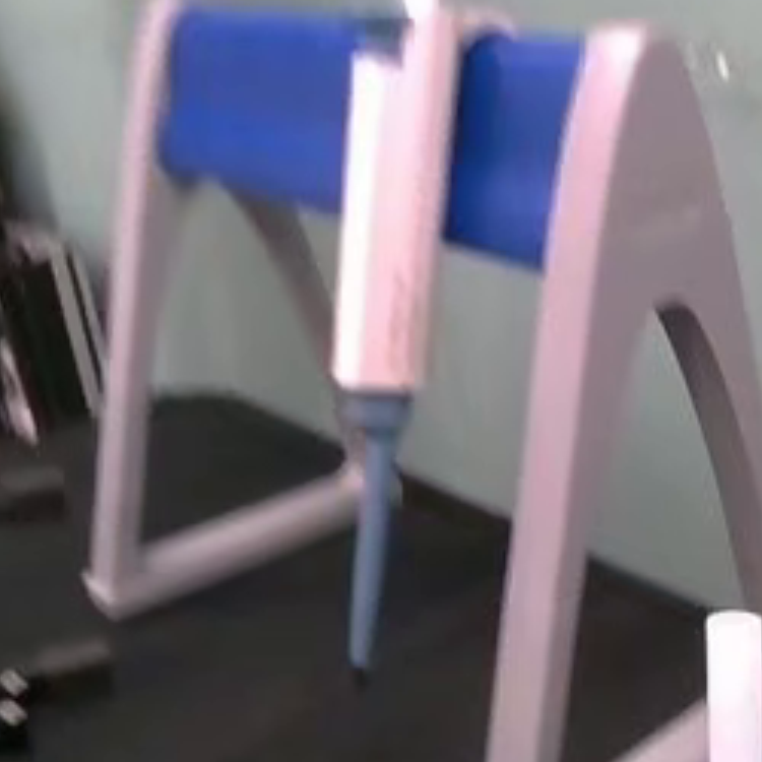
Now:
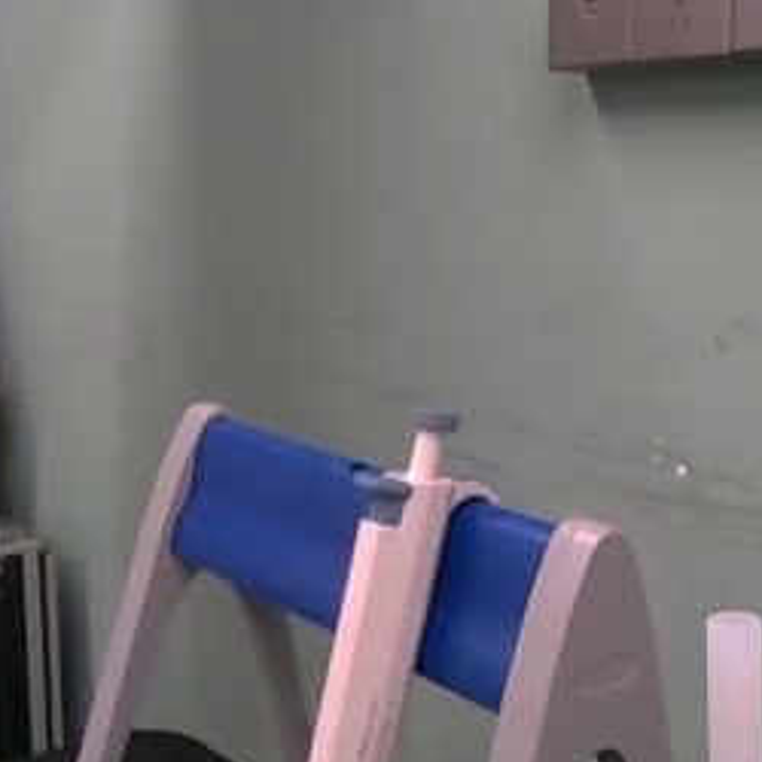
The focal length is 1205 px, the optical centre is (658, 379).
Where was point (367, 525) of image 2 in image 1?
[362, 65]
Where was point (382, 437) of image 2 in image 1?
hidden
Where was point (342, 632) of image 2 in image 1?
[352, 200]
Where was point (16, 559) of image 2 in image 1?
[43, 262]
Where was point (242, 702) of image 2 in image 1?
[292, 380]
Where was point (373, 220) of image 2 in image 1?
out of view
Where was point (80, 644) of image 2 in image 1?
hidden
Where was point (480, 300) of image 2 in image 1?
out of view
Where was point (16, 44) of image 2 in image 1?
out of view
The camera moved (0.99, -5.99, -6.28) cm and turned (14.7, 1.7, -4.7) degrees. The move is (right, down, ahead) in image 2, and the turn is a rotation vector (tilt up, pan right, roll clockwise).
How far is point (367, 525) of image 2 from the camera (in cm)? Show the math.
Same point in image 1: (362, 65)
Lens distortion: small
Without the rotation = (362, 65) rotated by (-14.7, -1.7, 4.7) degrees = (348, 356)
Parallax in y = 356 - 525 = -169 px
Pixels from centre = 356 - 379 = -23 px
Depth = (focal length × move down - pixels from centre × move ahead) / parallax = (1205 × (-5.99) - (-23) × (-6.28)) / (-169) = (-7217.95 - 144.44) / (-169) = -7362.39 / (-169) = 43.6 cm
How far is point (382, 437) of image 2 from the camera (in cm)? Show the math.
Same point in image 1: hidden, so can't triangulate
Depth by eye ≈ 110.7 cm
